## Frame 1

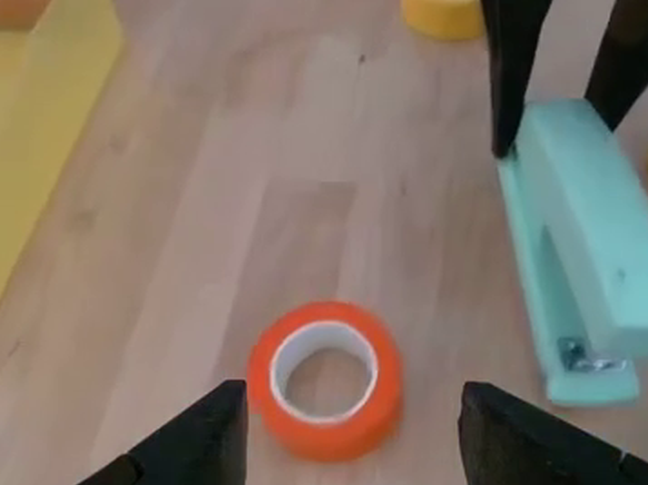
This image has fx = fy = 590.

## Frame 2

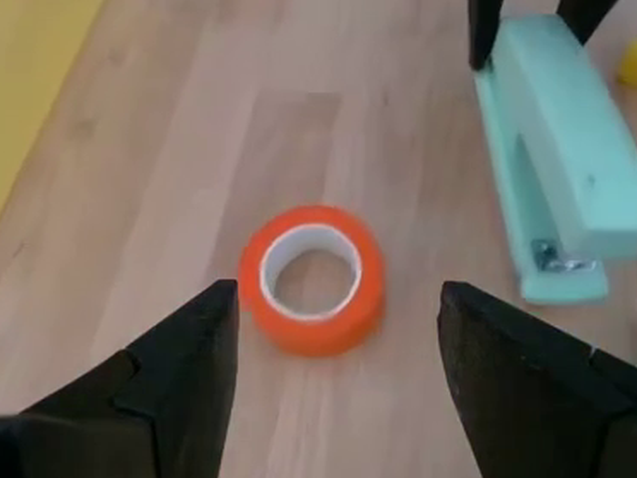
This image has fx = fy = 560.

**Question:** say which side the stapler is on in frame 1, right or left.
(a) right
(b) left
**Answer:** (a)

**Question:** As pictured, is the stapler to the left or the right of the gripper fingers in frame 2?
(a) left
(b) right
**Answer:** (b)

